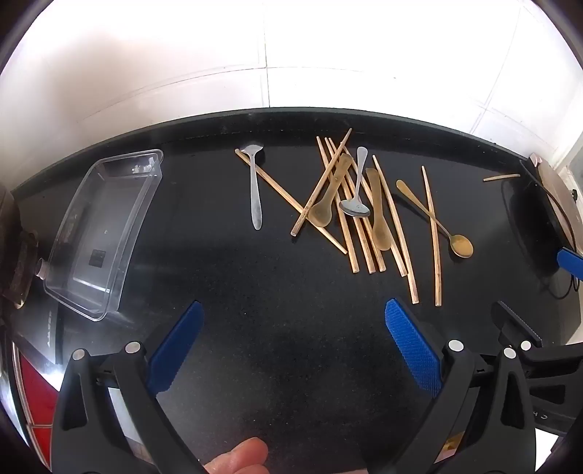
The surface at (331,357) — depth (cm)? 21.9 cm.
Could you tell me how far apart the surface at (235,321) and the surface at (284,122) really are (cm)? 33.0 cm.
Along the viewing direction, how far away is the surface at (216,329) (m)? 0.236 m.
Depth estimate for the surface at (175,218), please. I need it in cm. 30.4 cm.
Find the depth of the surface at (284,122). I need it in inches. 14.3 in.
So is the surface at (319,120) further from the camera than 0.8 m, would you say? No.
